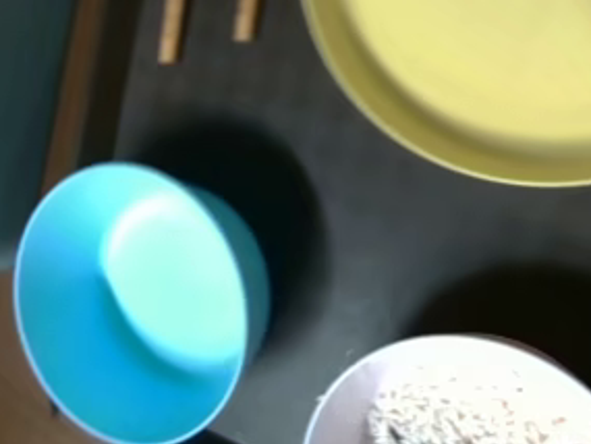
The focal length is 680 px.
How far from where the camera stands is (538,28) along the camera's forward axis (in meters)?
0.250

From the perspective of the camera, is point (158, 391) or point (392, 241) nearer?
point (392, 241)

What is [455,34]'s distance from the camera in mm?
261

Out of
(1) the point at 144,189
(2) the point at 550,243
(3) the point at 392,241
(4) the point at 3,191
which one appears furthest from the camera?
(4) the point at 3,191

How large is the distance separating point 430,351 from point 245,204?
0.105m

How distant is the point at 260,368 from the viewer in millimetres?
313

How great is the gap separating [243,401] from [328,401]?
0.079m

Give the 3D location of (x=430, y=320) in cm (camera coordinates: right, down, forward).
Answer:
(5.5, 4.0, 27.9)

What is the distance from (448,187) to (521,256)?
3.8 cm

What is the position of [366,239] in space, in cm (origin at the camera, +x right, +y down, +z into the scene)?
(3.0, 0.7, 28.7)

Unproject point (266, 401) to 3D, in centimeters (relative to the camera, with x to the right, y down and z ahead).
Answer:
(-1.4, 8.3, 31.4)

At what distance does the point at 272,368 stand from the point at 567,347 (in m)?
0.127

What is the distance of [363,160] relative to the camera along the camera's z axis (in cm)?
28.3

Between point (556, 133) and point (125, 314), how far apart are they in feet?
0.714

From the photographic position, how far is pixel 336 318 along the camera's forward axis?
0.296 metres

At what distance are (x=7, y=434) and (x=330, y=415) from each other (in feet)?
0.744

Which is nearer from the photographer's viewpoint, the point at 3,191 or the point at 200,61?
the point at 200,61

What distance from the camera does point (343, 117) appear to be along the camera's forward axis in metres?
0.285

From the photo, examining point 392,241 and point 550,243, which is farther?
point 392,241

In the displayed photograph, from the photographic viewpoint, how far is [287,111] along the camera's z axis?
295 millimetres

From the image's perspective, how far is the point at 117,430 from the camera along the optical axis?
301 mm

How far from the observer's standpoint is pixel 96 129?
337 millimetres

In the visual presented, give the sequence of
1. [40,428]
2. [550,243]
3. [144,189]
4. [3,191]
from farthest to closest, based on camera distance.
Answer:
[40,428]
[3,191]
[144,189]
[550,243]
